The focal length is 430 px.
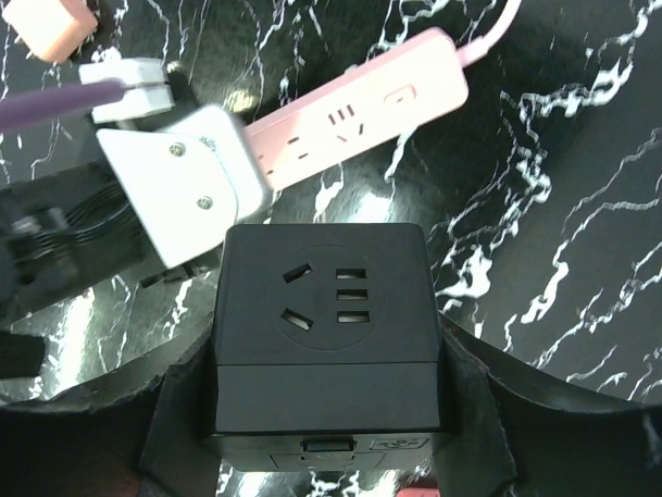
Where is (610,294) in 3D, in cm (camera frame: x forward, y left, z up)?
(30.3, -20.1, -3.3)

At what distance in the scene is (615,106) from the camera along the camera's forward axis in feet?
0.869

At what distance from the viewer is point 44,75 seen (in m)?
0.333

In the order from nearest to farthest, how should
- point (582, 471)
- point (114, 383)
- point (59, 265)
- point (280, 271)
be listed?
point (582, 471) → point (114, 383) → point (280, 271) → point (59, 265)

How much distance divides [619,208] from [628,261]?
0.040 meters

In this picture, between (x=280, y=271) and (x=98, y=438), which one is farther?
(x=280, y=271)

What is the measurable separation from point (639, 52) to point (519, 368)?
0.263 metres

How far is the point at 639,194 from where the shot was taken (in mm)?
278

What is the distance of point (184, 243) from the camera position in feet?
0.593

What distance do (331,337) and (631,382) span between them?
327 mm

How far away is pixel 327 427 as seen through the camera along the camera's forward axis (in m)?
0.093

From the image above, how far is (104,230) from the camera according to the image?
7.61 inches

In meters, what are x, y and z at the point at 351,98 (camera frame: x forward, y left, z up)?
(0.266, -0.013, 0.093)

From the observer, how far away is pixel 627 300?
0.990 ft

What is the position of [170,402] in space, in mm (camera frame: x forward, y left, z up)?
(82, 31, -30)

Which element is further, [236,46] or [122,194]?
[236,46]

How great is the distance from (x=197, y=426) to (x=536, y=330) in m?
0.293

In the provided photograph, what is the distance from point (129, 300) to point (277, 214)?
6.74 inches

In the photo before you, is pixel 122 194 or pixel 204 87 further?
pixel 204 87

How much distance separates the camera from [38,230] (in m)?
0.178

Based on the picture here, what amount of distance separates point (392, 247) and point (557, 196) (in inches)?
8.67

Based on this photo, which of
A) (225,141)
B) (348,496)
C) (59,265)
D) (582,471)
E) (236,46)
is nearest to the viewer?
(582,471)

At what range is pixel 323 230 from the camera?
4.82 inches
